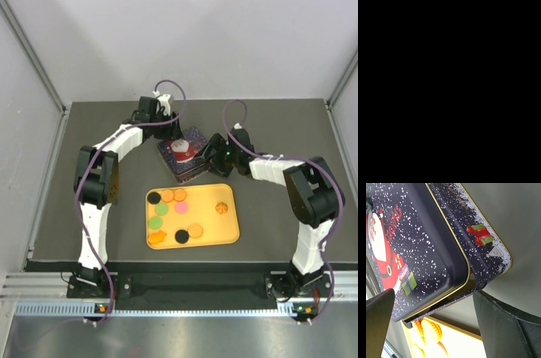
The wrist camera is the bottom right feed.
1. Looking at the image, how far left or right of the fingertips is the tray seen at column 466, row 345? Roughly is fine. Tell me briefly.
Around 2 inches right.
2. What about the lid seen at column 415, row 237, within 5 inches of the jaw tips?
Yes
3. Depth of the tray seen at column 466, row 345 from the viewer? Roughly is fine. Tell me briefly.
I'd say 8 inches.
